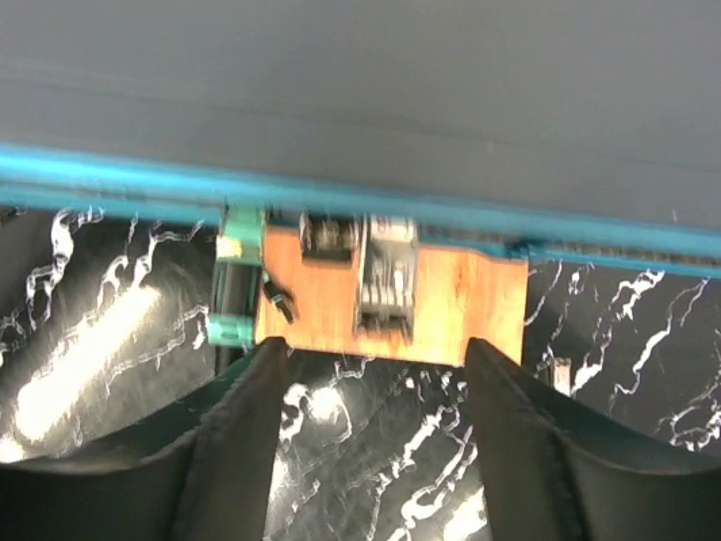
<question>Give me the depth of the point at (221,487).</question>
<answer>89 mm</answer>
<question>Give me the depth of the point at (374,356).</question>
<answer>416 mm</answer>
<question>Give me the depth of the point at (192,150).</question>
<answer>113 mm</answer>
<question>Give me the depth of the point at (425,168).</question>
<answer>118 mm</answer>
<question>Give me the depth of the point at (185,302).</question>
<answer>414 mm</answer>
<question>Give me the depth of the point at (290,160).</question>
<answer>115 mm</answer>
